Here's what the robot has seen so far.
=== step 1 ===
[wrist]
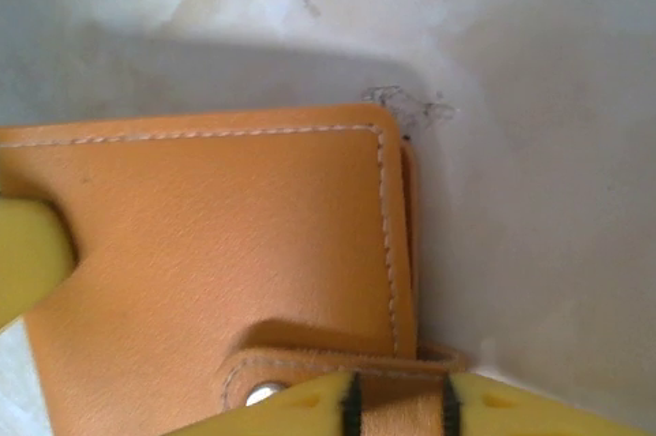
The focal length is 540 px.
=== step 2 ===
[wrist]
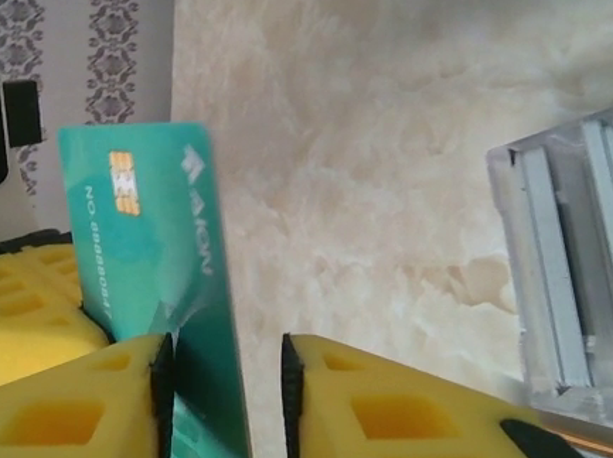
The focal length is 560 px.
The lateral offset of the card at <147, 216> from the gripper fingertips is 1.3 cm to the left.
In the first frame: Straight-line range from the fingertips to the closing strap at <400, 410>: 0.3 cm.
